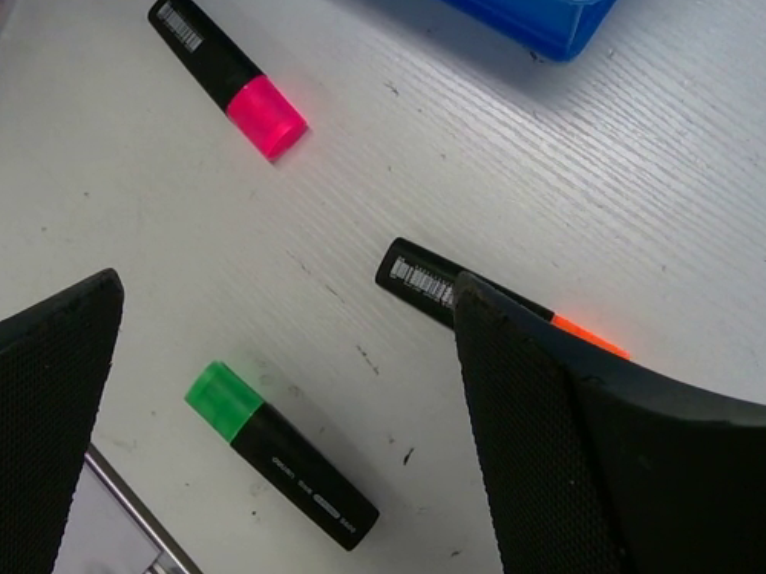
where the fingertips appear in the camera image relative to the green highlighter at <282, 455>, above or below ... above
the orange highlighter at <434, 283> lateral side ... right
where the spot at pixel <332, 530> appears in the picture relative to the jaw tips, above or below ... below
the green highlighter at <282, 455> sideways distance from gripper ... left by 7 millimetres
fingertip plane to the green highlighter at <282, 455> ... 8 millimetres
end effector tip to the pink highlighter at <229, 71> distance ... 168 millimetres
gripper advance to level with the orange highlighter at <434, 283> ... 60 millimetres
